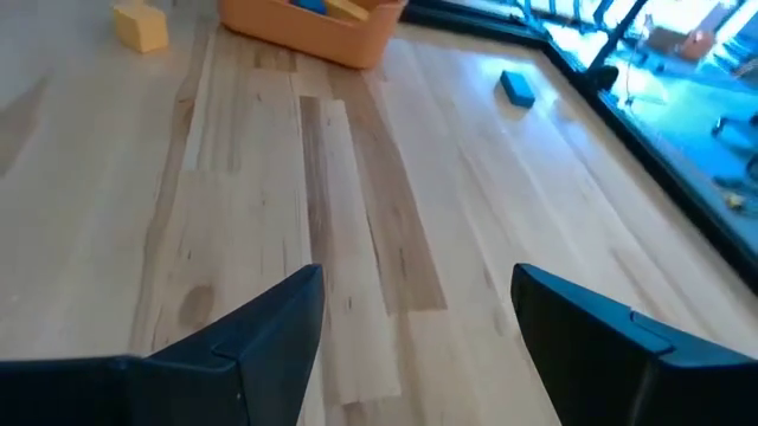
[request] If I'm looking into the lens and want the yellow cube at (140, 24) moved next to the blue block at (516, 88), do I move it to my left or right?
[reply] Left.
[request] If a laser pointer held at the yellow cube at (140, 24) put its dot on the blue block at (516, 88), in which direction across the image was it shining, left or right?
[reply] Right.
[request] Would a student be correct in claiming the camera is closer to the yellow cube at (140, 24) than to the blue block at (516, 88)?
[reply] Yes.
[request] Moving straight from the camera at a steady speed, which of the yellow cube at (140, 24) or the blue block at (516, 88) would be reached sooner?
[reply] The yellow cube.
